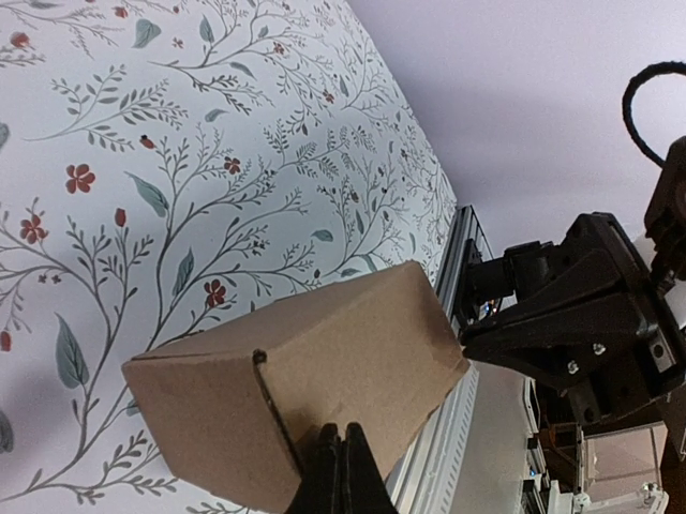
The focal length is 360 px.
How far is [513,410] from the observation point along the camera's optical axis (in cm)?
63.0

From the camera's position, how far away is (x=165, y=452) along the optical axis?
5.34 inches

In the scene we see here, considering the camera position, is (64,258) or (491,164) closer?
(64,258)

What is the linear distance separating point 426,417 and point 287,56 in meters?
0.333

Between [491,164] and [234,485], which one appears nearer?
[234,485]

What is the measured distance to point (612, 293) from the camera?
0.130 m

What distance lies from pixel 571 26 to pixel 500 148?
0.268 metres

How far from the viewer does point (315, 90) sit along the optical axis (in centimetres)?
34.7

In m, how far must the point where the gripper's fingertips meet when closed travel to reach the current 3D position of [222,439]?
0.039

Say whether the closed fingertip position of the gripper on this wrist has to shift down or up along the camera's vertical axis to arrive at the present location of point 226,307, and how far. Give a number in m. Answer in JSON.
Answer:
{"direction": "up", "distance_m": 0.021}

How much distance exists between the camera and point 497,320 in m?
0.138

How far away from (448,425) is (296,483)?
34.7cm

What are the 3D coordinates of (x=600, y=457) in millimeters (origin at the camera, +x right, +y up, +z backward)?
(2464, -1946, -2458)

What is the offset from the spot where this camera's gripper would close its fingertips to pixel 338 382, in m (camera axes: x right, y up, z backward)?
(-0.001, 0.014, -0.011)

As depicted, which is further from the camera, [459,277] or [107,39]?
[459,277]

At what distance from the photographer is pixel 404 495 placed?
0.911 feet

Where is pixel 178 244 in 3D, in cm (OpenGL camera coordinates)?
(-8.7, 0.4, -18.5)

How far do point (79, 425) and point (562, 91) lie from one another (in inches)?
28.65

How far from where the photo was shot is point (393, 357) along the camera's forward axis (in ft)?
0.421

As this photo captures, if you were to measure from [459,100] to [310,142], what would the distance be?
0.404 m

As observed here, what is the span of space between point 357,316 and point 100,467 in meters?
0.131

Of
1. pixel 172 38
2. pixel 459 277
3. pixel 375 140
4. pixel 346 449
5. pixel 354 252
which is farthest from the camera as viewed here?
pixel 459 277

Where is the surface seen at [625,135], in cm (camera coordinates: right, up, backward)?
(52.8, 21.5, -51.0)

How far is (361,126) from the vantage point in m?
0.405

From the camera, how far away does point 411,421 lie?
0.125 meters

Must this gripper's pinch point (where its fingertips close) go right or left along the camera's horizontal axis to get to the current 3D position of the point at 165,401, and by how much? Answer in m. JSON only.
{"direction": "left", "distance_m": 0.065}

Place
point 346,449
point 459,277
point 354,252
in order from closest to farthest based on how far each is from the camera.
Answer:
point 346,449, point 354,252, point 459,277
